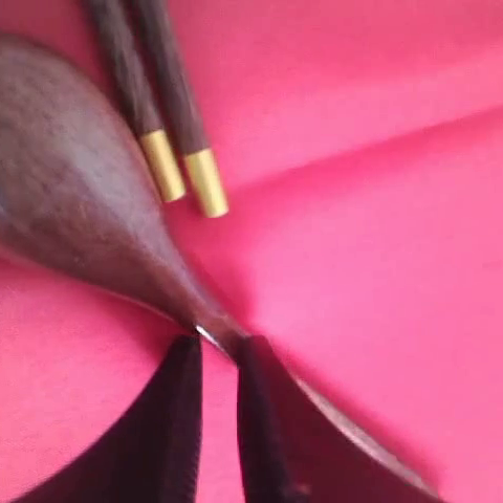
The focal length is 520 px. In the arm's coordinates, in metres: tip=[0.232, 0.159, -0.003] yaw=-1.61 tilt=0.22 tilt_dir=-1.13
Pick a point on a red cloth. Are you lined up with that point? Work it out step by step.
Red cloth: at (381, 130)
Spot straight below the gripper: (220, 365)
Gap right in the image ≈ 0.043 m
Gap up in the image ≈ 0.056 m
Image right, in the arm's axes = (cos(yaw), sin(yaw)) = (cos(-1.61), sin(-1.61)) = (-0.039, -0.999)
Image up, in the arm's axes = (-sin(yaw), cos(yaw)) = (0.999, -0.039)
Move = gap right · image right + gap up · image up = 0.043 · (-0.039, -0.999) + 0.056 · (0.999, -0.039) = (0.054, -0.045) m
New position = tip + move = (0.232, 0.159) + (0.054, -0.045) = (0.286, 0.114) m
Distance to move = √(0.054² + (-0.045)²) = 0.070 m
Lined up (within 0.02 m)? 0.070 ≥ 0.02, so no
